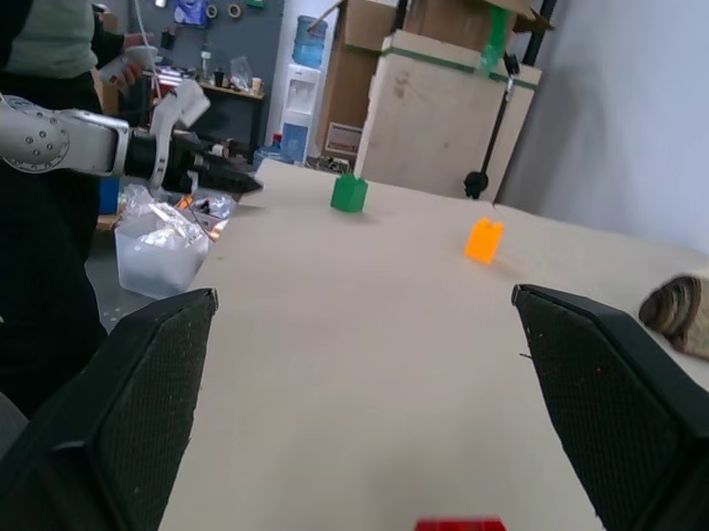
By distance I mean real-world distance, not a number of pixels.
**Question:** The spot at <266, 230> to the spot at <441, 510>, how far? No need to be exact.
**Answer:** My estimate is 31 centimetres.

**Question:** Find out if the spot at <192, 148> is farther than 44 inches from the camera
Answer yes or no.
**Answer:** No

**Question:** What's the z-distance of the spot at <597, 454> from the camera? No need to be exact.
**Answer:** I'd estimate 7 centimetres.

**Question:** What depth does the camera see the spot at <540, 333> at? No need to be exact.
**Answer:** Its depth is about 9 centimetres.

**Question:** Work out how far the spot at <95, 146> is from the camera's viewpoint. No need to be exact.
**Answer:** Looks like 41 centimetres.

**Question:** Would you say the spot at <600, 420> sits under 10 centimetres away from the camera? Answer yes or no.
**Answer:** Yes

